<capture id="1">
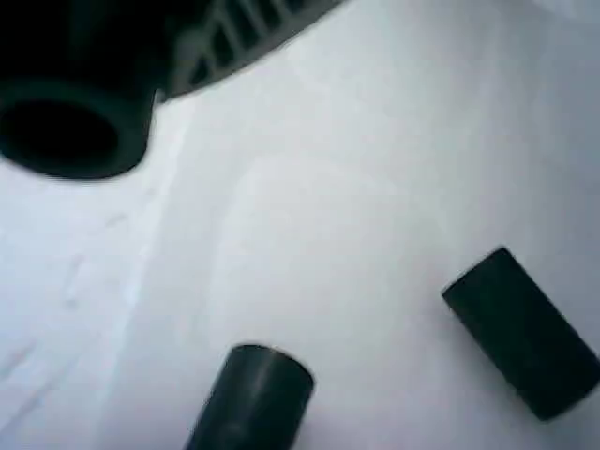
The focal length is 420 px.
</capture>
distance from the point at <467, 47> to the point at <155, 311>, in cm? 12.0 centimetres
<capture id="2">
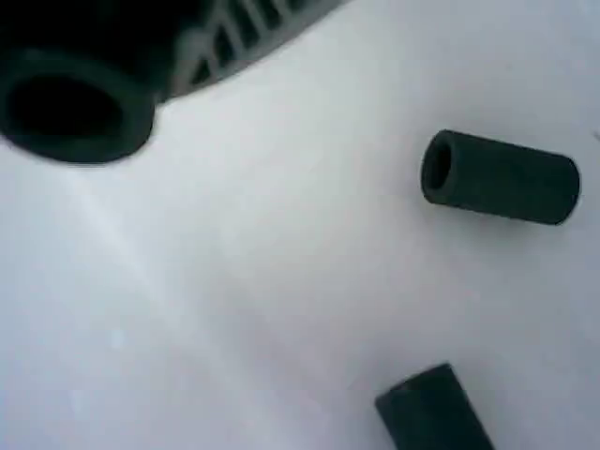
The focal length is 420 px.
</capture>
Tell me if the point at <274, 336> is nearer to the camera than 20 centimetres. yes
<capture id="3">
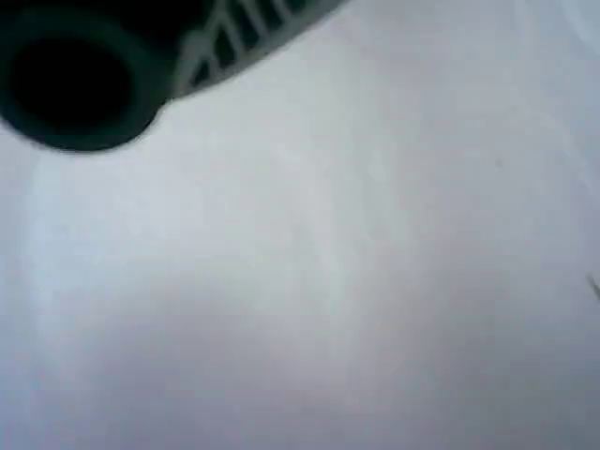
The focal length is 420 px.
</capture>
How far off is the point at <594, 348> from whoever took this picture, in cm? 9.3 centimetres
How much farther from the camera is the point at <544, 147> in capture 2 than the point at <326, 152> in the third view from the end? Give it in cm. 2.3 centimetres
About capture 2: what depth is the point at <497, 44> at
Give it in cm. 14.1 centimetres
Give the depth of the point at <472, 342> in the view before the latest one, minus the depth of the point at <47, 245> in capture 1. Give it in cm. 2.1 centimetres
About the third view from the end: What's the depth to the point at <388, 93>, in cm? 12.4 centimetres
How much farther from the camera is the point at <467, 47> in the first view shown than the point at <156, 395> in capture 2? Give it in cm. 4.4 centimetres
